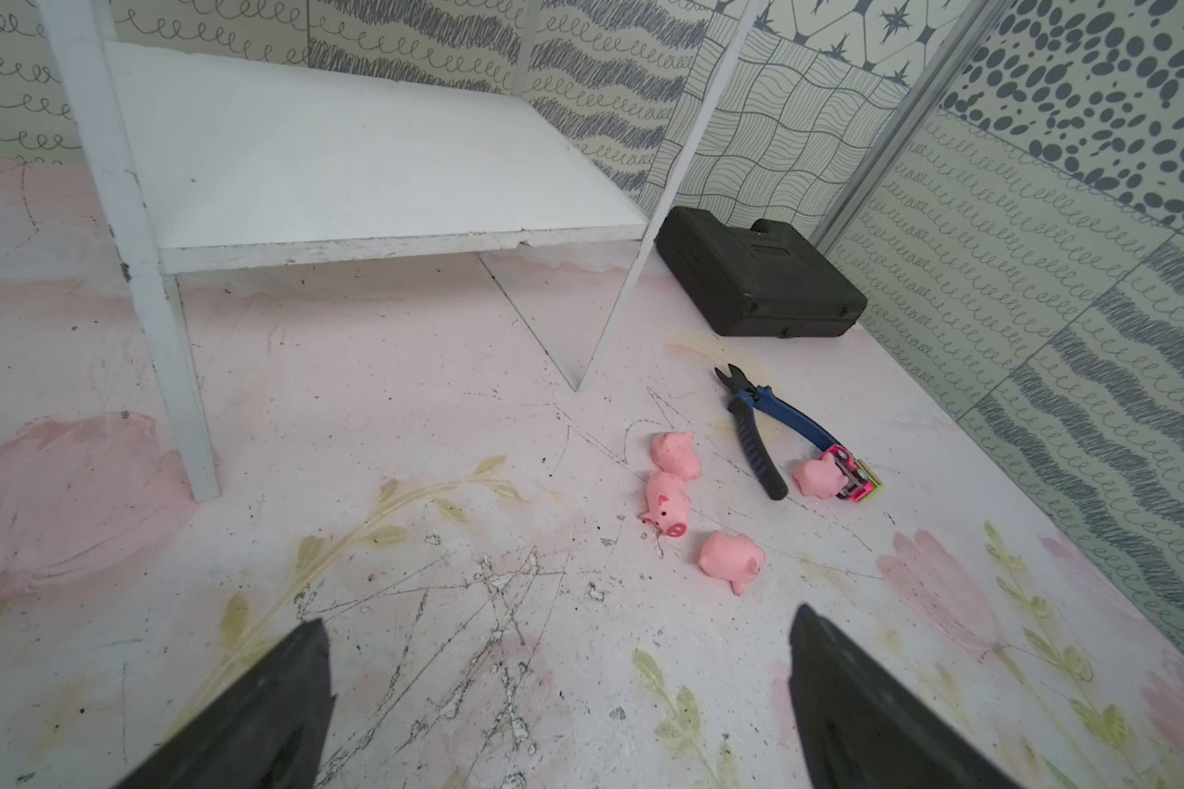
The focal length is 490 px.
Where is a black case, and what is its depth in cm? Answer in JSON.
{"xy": [763, 286], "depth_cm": 57.1}
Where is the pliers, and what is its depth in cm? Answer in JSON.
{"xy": [753, 397], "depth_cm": 50.5}
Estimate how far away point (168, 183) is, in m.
0.213
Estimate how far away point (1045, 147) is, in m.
0.608
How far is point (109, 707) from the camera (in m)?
0.217
